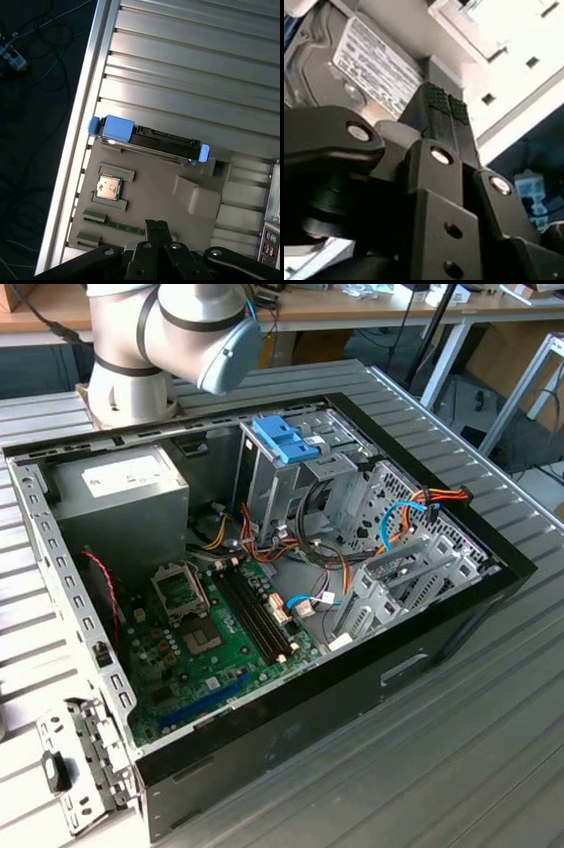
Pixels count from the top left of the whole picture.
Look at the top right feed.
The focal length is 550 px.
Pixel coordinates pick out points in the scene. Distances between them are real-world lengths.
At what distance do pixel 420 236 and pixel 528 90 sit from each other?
0.314m

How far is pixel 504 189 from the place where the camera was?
0.123 m

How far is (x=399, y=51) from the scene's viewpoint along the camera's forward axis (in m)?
0.351

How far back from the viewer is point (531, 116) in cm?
39.8

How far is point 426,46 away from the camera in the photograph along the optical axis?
363 millimetres

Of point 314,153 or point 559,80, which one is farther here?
point 559,80

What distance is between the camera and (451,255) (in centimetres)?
8.8

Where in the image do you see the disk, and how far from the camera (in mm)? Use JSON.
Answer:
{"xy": [361, 61], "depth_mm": 293}

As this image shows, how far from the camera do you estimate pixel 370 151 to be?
0.109 metres

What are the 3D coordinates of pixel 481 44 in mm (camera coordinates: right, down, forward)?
(37, -61, 355)

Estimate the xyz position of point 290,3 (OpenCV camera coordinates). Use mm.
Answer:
(-51, -52, 208)

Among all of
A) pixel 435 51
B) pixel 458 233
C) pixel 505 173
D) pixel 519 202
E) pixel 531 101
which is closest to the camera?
pixel 458 233

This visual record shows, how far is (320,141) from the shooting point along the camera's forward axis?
0.103 m

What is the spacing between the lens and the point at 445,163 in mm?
121

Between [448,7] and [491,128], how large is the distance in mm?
104

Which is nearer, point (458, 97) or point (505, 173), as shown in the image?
point (458, 97)

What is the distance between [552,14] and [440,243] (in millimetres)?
284

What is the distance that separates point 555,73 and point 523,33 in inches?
1.84
